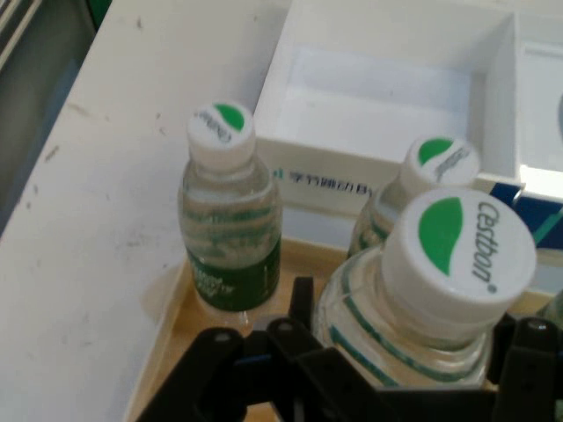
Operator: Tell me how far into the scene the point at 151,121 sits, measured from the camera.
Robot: 0.510 m.
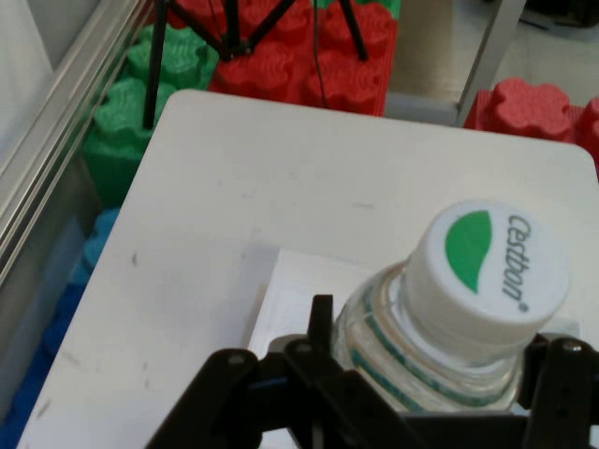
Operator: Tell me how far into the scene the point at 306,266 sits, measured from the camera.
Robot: 0.624 m.
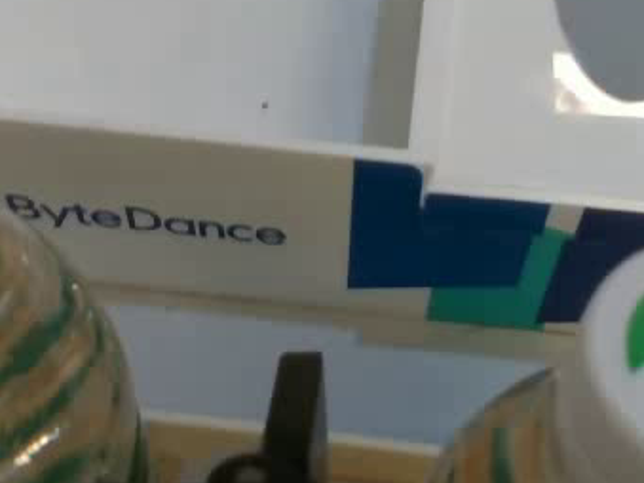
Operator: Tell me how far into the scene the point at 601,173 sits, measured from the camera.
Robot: 0.273 m.
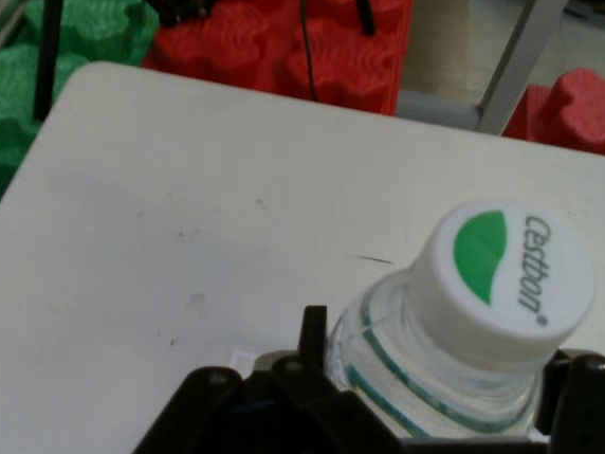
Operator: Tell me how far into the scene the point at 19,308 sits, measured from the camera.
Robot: 0.439 m.
